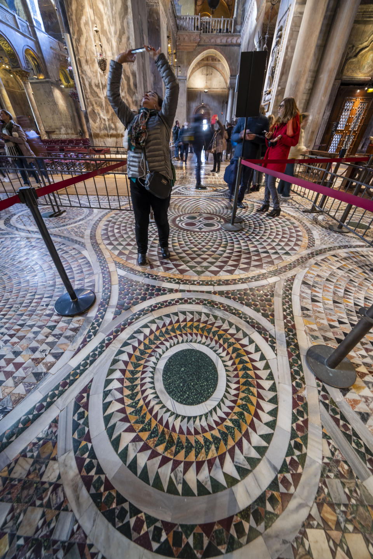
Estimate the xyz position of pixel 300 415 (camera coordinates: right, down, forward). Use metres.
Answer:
(0.68, 0.82, 1.37)

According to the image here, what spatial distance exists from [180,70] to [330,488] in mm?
23199

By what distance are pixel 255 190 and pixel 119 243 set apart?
419 cm

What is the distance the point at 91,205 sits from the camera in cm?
485

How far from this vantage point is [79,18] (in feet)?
21.4

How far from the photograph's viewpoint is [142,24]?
7660 mm

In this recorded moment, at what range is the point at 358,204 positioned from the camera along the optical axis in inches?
53.2

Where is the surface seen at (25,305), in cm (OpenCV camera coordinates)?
(-155, 25, 218)

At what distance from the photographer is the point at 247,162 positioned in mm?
3059

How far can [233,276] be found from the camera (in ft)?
8.38

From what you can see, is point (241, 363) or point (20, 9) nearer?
point (241, 363)

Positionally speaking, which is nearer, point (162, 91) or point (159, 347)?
point (159, 347)

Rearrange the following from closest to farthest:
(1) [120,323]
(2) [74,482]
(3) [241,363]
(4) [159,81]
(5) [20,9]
(2) [74,482]
(3) [241,363]
(1) [120,323]
(4) [159,81]
(5) [20,9]

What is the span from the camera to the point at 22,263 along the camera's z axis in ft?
9.38

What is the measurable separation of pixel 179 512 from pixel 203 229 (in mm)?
3229

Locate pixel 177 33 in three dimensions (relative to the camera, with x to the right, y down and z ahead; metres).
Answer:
(-0.62, -16.79, 15.52)

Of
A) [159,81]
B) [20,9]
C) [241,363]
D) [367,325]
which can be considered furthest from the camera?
[20,9]

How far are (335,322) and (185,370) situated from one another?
4.64ft

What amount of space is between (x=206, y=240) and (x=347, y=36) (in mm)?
8115

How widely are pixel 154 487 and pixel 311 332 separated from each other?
5.09 ft

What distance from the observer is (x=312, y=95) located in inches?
291

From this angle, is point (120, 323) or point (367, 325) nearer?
point (367, 325)

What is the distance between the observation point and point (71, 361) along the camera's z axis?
1.65 metres
